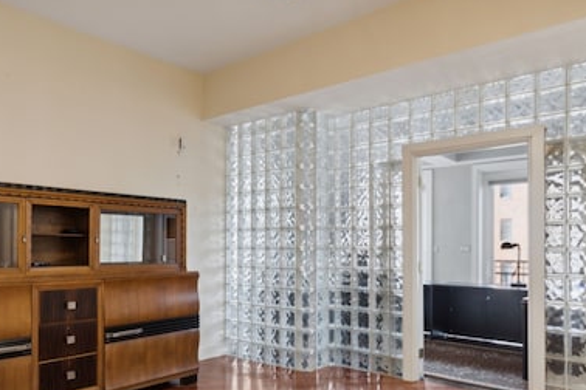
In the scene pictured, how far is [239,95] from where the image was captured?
463 centimetres

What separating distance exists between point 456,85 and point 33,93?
10.9 ft

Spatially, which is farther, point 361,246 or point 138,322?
point 361,246

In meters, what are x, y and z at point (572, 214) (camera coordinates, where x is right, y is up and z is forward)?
(1.95, -0.15, 3.38)

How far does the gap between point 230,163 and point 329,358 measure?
2.29 metres

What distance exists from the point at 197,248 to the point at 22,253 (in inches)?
77.4

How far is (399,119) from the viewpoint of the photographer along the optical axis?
14.3 feet

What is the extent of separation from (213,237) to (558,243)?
3.13 meters

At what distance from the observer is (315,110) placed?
180 inches

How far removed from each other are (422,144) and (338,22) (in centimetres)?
121

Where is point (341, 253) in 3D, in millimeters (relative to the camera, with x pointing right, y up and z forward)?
(464, -571, 4540)

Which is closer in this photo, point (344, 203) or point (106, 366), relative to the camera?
point (106, 366)

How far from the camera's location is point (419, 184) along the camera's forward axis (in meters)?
4.24

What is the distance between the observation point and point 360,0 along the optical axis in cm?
354

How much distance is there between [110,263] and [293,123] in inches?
86.2

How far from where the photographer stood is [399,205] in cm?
427

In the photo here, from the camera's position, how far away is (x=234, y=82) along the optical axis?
4687 millimetres

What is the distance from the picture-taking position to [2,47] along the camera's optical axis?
3.52 m

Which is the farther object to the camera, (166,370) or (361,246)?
(361,246)

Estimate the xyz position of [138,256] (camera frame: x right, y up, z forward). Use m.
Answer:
(-1.27, -0.51, 3.80)

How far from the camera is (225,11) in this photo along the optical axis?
3699 millimetres
